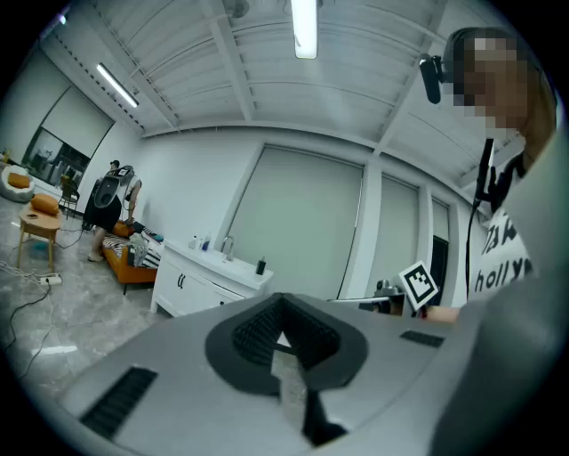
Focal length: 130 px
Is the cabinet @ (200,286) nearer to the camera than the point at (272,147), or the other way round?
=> the cabinet @ (200,286)
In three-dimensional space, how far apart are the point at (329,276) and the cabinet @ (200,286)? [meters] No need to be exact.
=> about 1.3 m
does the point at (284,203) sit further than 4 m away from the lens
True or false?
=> false
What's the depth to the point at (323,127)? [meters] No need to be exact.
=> about 1.5 m
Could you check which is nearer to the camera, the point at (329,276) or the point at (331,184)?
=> the point at (329,276)
